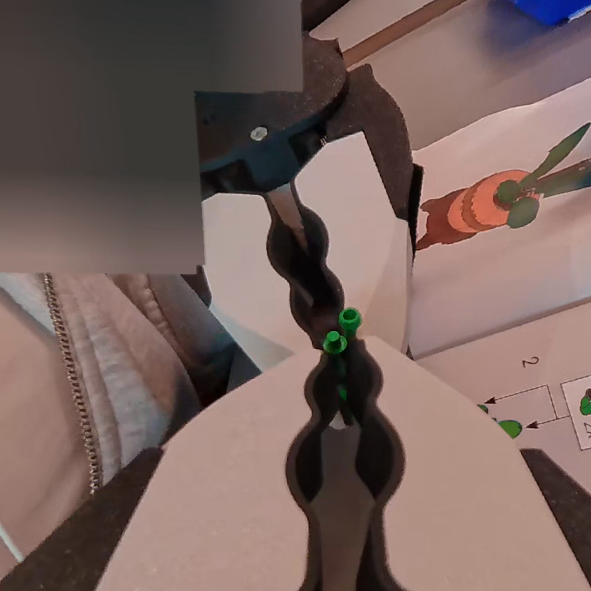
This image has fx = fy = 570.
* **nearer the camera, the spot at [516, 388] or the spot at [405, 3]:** The spot at [516, 388].
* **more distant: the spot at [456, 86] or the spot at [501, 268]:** The spot at [456, 86].
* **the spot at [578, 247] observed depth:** 228 mm.
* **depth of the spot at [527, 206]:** 279 mm.
